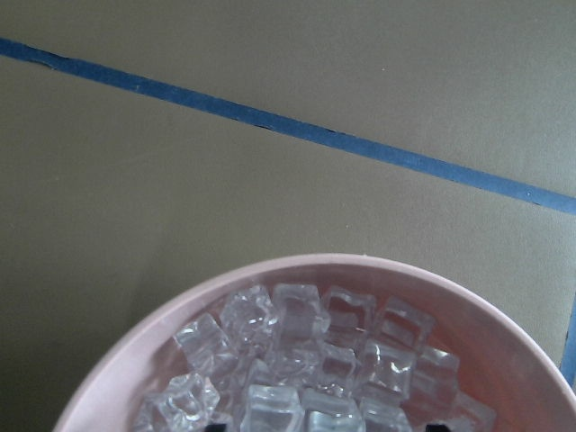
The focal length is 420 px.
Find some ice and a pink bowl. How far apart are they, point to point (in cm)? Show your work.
Ice: at (274, 409), depth ≈ 18.1 cm
Pink bowl: at (507, 373), depth ≈ 17.2 cm
Offset in the image plane ≈ 9.8 cm
Depth offset = 18.1 - 17.2 = 0.9 cm
Distance = √(offset in the image plane² + depth offset²) = √(9.8² + 0.9²) = 9.8 cm
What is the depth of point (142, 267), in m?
0.237
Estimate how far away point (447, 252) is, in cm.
24.6
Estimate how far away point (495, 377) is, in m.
0.181
